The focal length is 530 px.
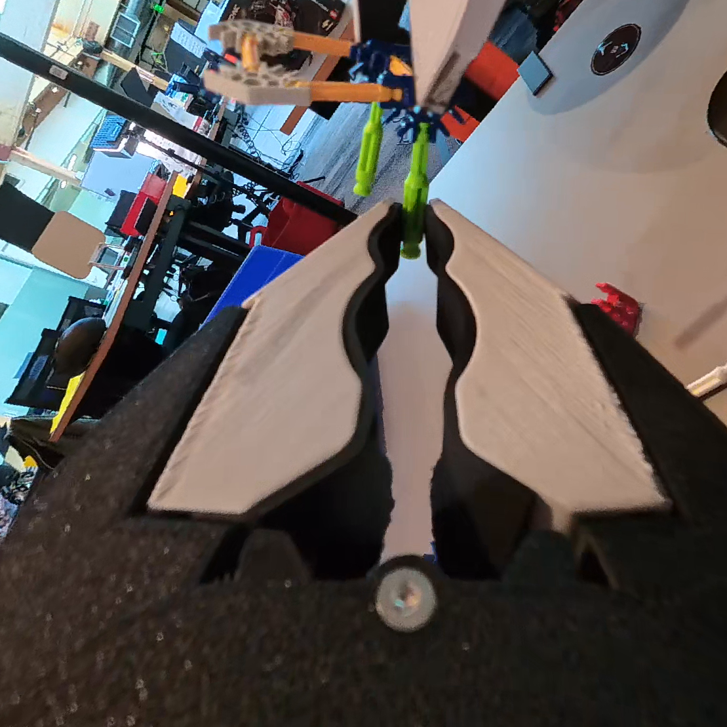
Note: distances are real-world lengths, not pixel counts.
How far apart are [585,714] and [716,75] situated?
0.922ft

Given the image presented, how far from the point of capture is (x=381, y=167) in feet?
8.17

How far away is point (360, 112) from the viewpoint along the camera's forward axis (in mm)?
3062

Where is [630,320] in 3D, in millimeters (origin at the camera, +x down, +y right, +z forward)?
(-21, 122, 226)

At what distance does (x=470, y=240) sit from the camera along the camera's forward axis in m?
0.11

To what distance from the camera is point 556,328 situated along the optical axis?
0.288 ft

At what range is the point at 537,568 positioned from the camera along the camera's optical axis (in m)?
0.06

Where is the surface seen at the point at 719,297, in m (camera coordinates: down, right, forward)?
(-0.028, 0.144, 0.196)

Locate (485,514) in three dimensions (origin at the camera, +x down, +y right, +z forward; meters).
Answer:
(0.019, 0.017, 0.076)

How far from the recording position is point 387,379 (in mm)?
403

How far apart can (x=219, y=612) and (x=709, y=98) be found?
0.28m

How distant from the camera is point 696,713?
4.8 cm

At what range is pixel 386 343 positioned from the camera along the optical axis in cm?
41.9

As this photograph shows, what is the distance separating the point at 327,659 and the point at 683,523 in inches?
1.65

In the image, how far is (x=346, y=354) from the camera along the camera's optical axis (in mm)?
87
